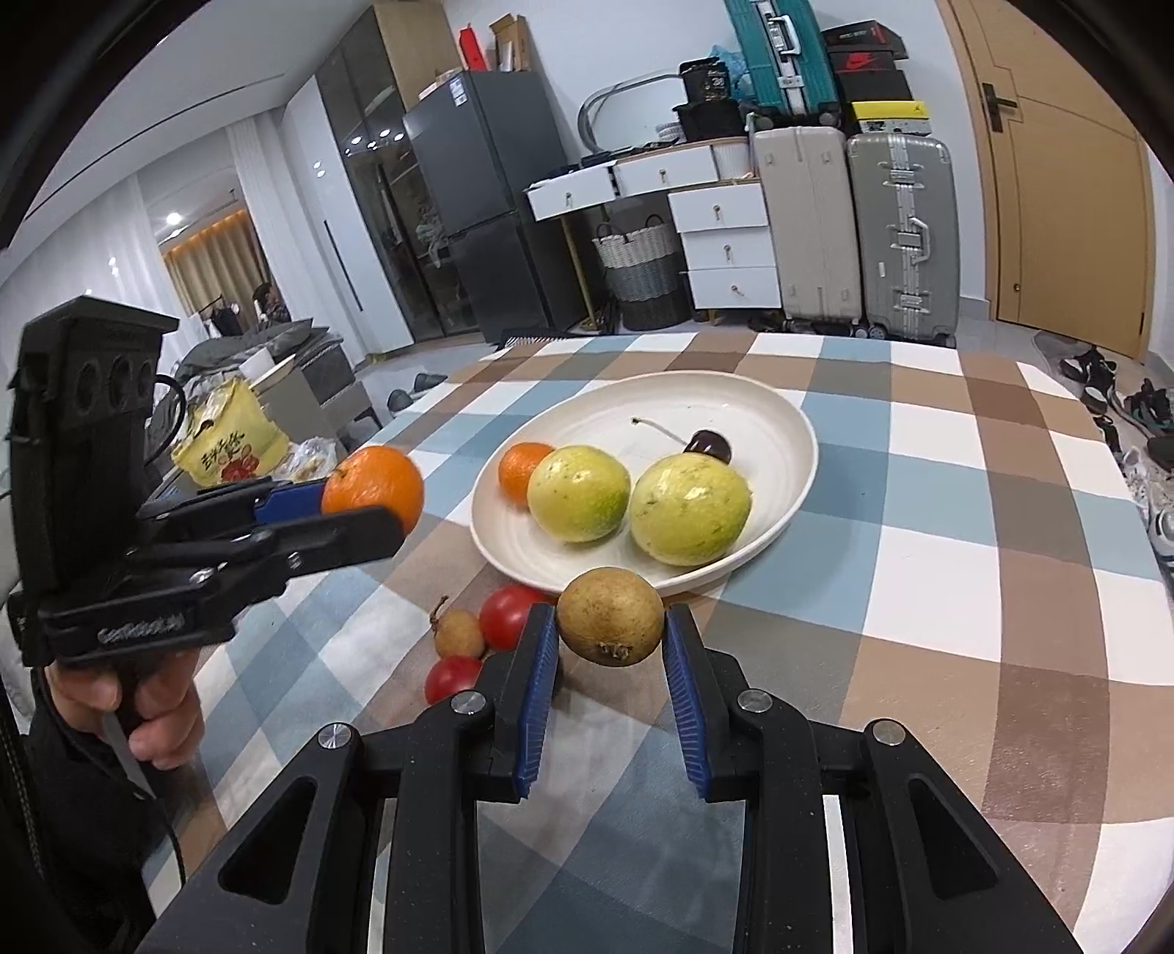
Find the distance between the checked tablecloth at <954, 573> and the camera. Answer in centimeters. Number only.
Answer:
16.0
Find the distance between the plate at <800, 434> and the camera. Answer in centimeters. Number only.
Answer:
23.1
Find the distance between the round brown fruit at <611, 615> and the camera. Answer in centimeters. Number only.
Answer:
11.2
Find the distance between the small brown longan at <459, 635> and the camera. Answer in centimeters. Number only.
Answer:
18.7
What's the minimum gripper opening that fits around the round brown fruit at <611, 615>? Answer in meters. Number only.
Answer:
0.029
